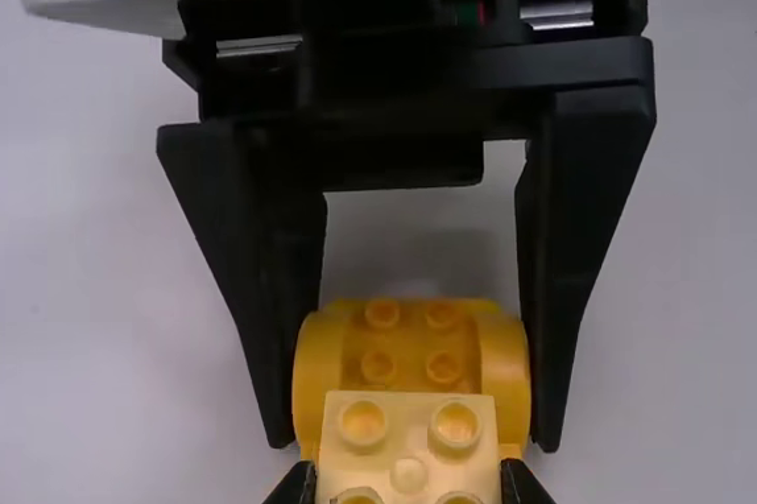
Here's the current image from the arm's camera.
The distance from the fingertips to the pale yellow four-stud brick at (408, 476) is 0.6 centimeters.
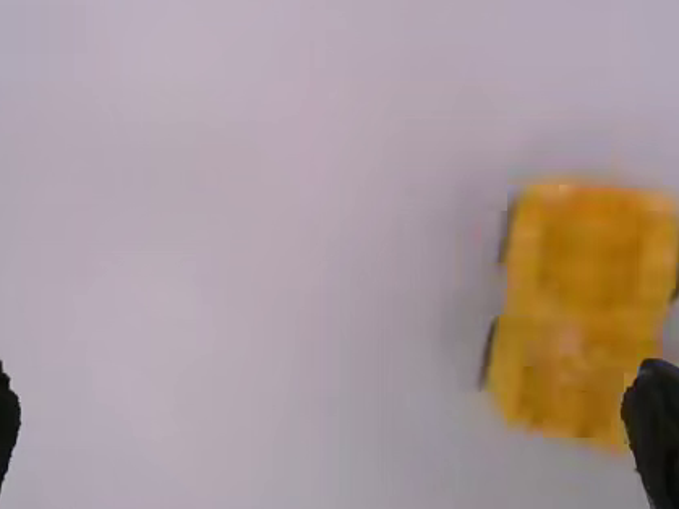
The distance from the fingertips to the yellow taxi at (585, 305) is 16.0 centimeters.
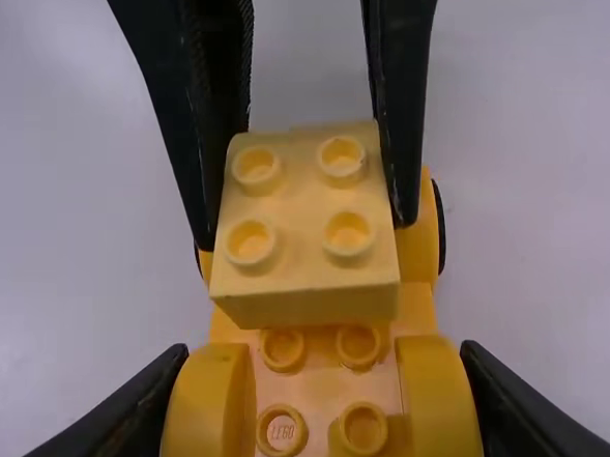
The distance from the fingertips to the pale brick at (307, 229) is 3.8 centimeters.
